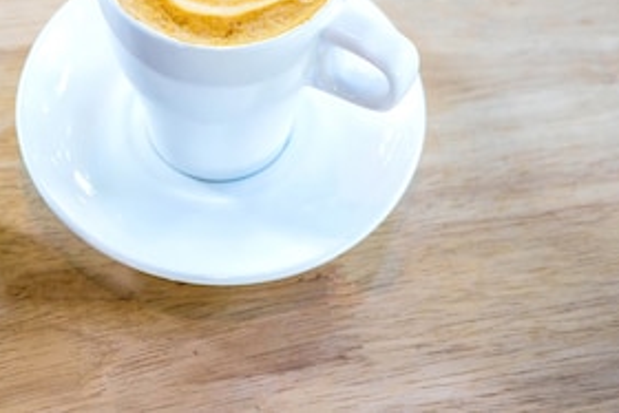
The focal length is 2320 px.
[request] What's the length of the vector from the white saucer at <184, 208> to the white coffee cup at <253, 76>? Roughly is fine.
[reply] Straight-line distance, the white saucer at <184, 208> to the white coffee cup at <253, 76>: 7 centimeters.
